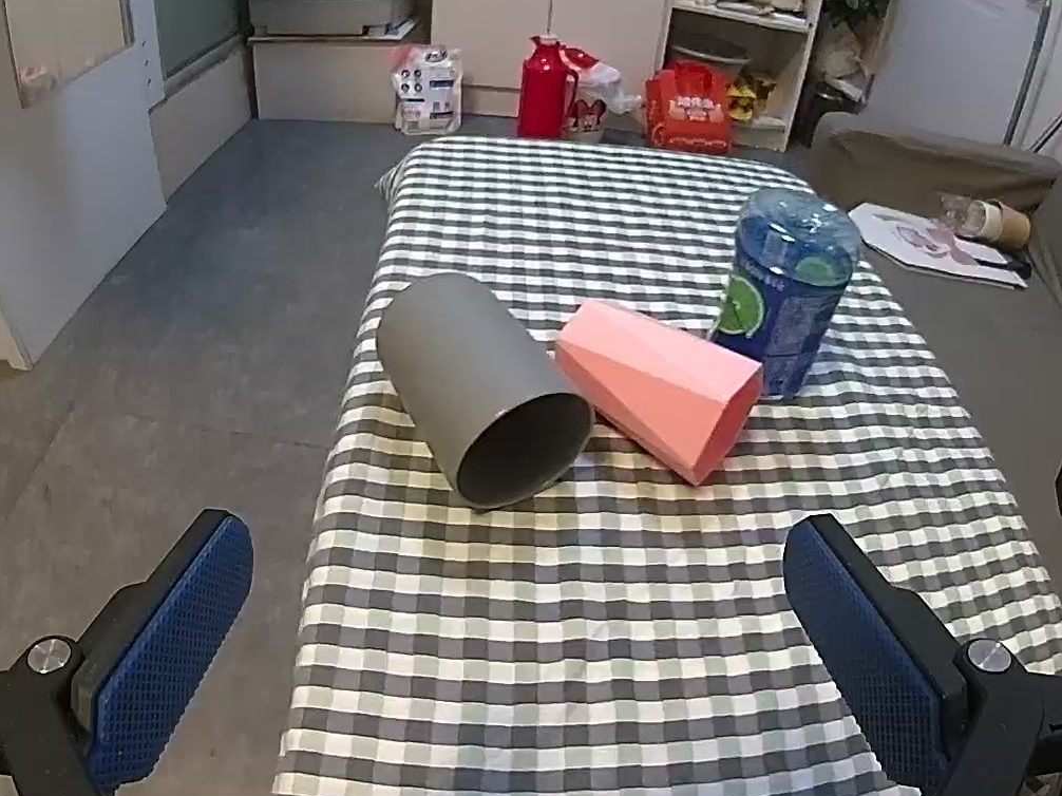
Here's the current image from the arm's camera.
Which appears later when sweeping across the photo from right to left, the pink faceted cup near [657, 372] or the grey cup near [484, 394]?
the grey cup
Would it be wrong to deny that the pink faceted cup near [657, 372] is to the right of the grey cup near [484, 394], from the camera's perspective?
yes
